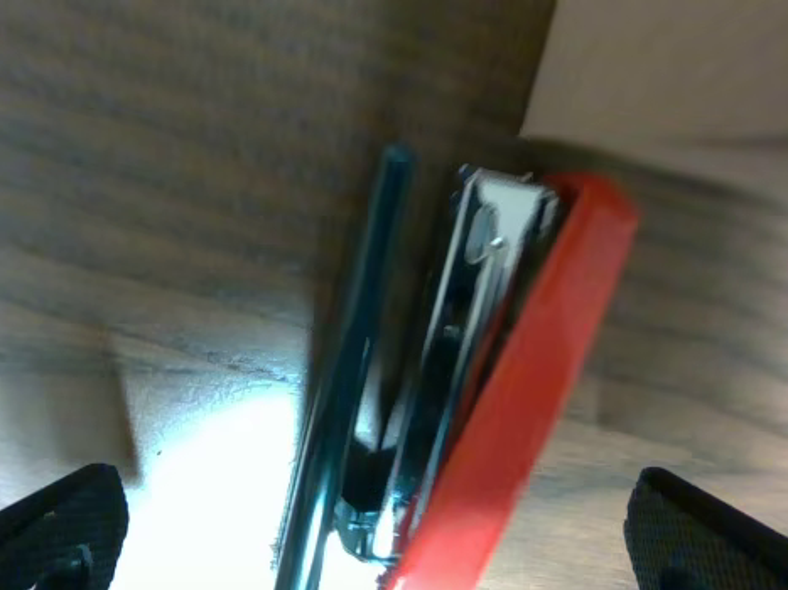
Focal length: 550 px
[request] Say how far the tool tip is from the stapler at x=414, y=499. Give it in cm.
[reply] 1.0 cm
